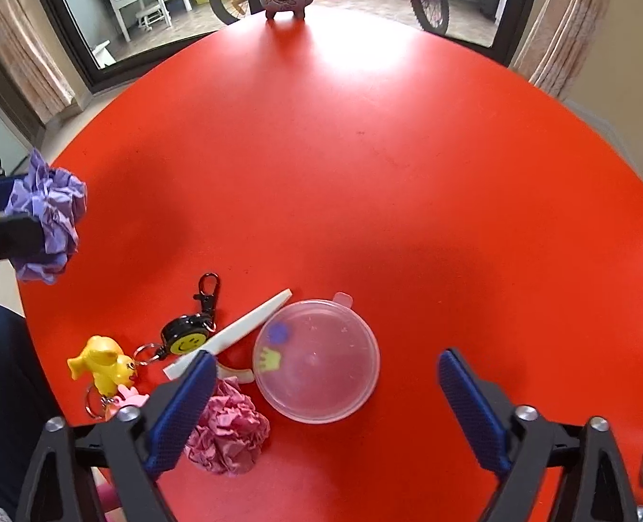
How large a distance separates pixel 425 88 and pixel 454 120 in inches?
1.86

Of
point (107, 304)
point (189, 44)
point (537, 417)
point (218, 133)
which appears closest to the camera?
point (537, 417)

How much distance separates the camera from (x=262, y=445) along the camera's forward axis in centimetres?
12.0

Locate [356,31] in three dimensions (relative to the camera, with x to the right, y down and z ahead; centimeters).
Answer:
(4.1, -28.0, 27.4)

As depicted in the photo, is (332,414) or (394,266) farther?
(394,266)

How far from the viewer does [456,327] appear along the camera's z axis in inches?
5.48

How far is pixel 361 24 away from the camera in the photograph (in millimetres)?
285

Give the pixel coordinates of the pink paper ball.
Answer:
(227, 434)

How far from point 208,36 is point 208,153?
0.270 metres

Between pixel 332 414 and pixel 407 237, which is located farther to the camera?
pixel 407 237

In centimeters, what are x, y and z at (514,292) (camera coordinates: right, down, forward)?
(11.2, 1.7, 14.4)

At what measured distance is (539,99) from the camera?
22.3 centimetres

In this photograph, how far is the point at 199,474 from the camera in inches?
4.45

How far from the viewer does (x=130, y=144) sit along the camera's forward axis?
0.212 m

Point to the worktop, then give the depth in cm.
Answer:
(325, 179), 17.9 cm

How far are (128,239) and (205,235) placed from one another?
64mm

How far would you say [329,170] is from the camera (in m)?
0.182

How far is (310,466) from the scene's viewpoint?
0.379 feet

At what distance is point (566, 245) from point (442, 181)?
0.104 metres
